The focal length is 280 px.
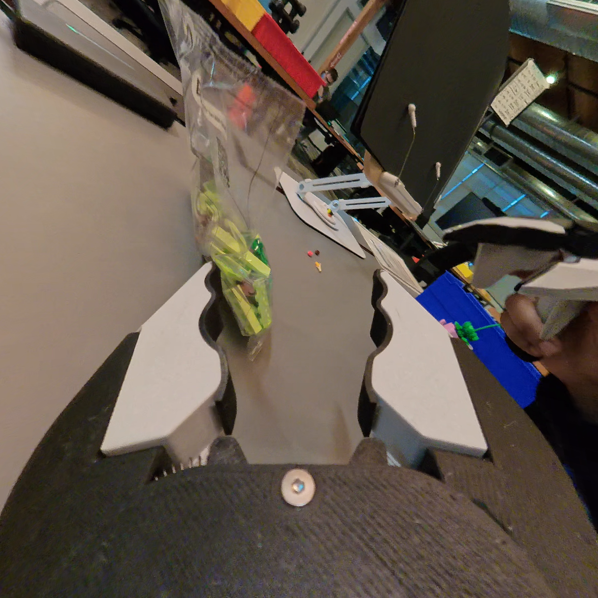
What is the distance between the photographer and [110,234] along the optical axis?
0.583 feet

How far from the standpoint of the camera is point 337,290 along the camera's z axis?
0.387 meters

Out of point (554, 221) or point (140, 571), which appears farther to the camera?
point (554, 221)

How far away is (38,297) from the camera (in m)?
0.129

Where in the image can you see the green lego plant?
(465, 331)

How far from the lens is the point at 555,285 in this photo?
0.150 m

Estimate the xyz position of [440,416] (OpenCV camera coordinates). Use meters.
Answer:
(0.033, 0.027, 0.066)

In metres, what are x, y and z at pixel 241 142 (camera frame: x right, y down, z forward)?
(-0.026, -0.073, 0.131)

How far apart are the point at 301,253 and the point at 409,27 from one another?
25.7cm

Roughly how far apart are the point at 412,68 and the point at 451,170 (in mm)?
361

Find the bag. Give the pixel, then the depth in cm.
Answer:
[235,183], 14.1 cm

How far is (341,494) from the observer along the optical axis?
0.163 feet

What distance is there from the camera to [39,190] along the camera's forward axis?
16.2cm

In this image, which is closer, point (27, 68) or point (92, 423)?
point (92, 423)

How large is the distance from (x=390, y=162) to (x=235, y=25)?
1363 mm

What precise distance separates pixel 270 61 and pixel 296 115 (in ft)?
5.254

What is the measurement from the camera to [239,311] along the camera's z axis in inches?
6.79

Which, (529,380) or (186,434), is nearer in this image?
(186,434)

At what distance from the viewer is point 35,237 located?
14.4 centimetres
